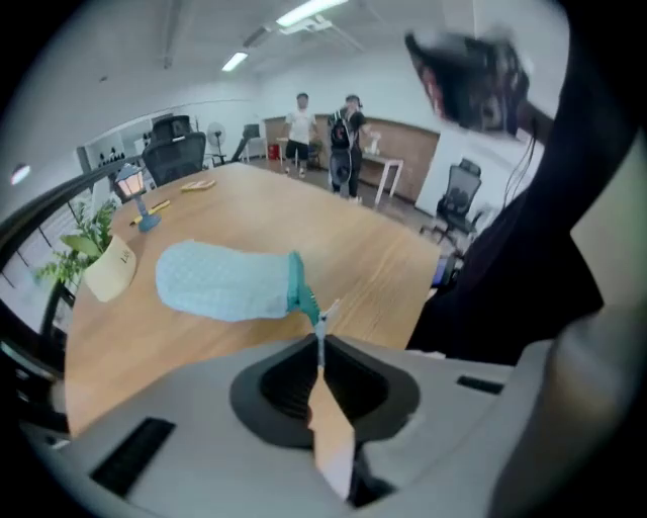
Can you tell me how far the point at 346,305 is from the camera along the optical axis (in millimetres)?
204

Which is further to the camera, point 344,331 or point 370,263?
point 370,263

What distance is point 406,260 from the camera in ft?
0.928

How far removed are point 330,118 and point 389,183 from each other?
1.738m

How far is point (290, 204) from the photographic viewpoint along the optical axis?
0.409 m

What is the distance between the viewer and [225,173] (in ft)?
2.121

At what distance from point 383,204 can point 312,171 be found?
2.168 meters

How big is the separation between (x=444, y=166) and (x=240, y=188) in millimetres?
2896

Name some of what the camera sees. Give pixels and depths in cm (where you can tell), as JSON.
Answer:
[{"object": "pouch", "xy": [221, 280]}, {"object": "table", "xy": [404, 266], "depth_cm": 26.9}]

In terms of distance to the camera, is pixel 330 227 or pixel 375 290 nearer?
pixel 375 290

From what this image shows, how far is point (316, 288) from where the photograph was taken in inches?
8.62

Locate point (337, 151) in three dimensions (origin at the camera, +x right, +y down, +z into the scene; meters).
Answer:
(0.211, -1.465, 1.808)

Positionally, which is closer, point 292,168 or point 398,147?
point 398,147

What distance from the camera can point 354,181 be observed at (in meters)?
2.139

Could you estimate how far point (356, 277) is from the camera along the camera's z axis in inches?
9.48

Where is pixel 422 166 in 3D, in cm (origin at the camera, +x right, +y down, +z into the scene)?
(178.7, -164.7, 216.8)

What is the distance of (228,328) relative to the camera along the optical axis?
15.9cm

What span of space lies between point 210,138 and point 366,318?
563.5 centimetres
